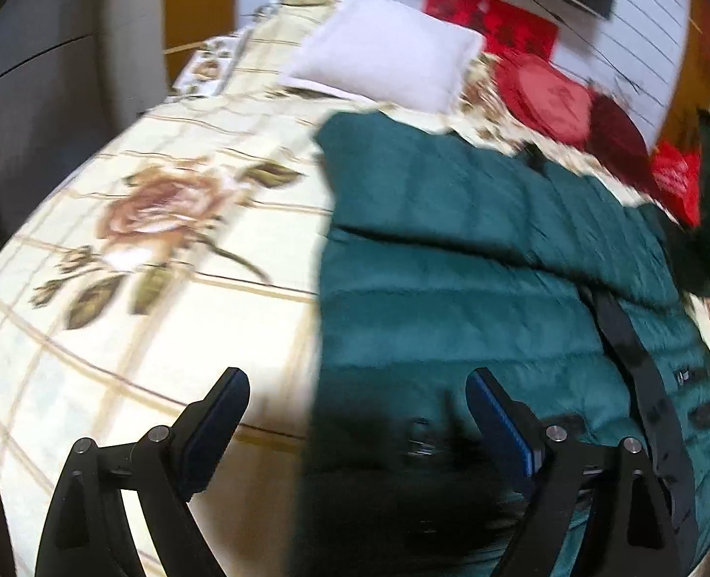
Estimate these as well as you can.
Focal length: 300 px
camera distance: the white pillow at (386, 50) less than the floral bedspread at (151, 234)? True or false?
false
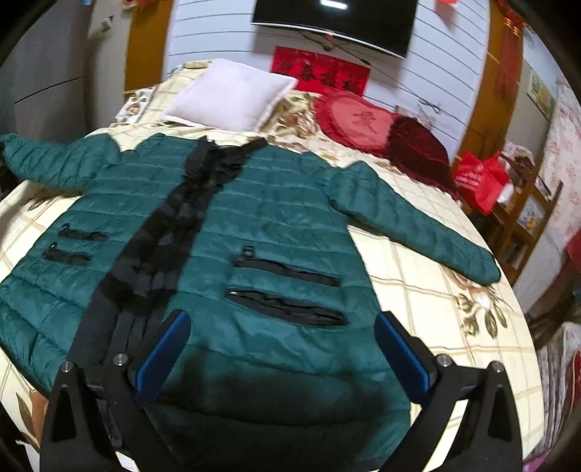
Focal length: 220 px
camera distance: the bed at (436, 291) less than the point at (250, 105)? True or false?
true
